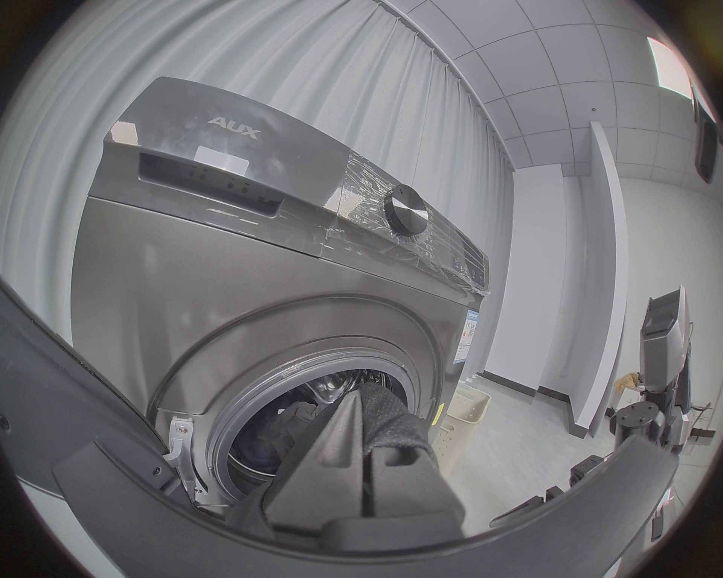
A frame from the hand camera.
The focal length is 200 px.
<question>nearer the camera? the spot at <500, 444> or the spot at <473, 128></question>
<answer>The spot at <500, 444> is closer to the camera.</answer>
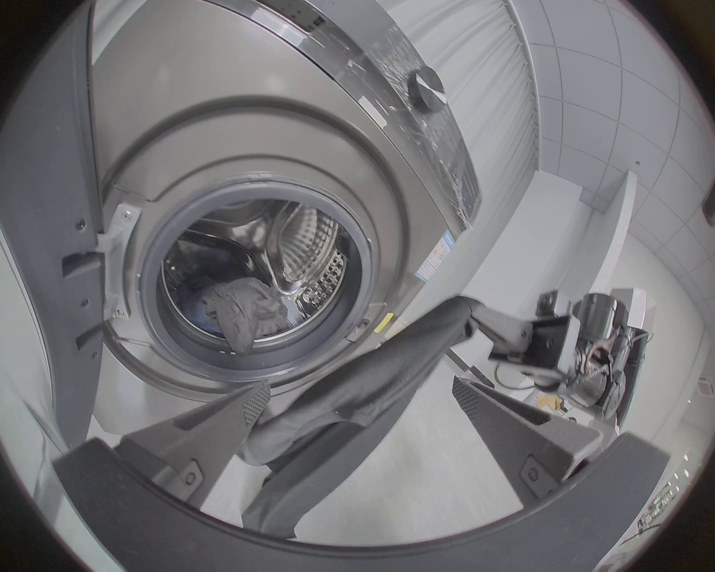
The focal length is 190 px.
<question>nearer the camera? the spot at <324, 196> or the spot at <416, 203></question>
<answer>The spot at <324, 196> is closer to the camera.</answer>
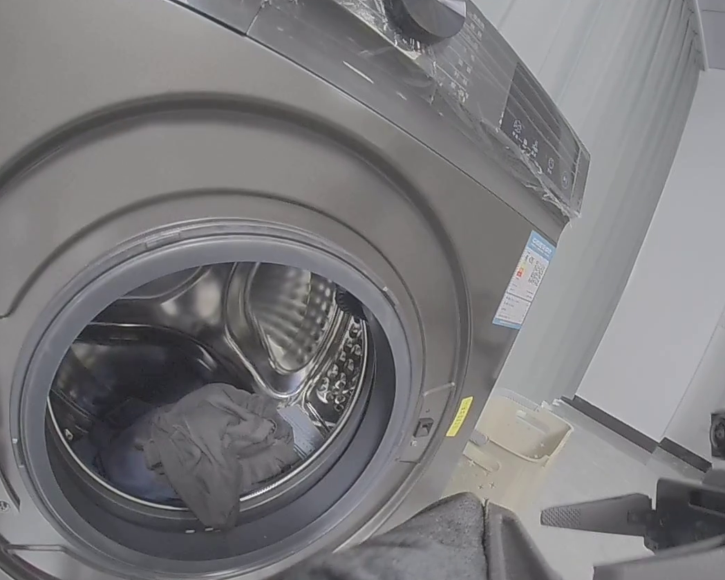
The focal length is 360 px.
<question>nearer the camera? the spot at <540, 124> or the spot at <683, 178></question>
<answer>The spot at <540, 124> is closer to the camera.</answer>
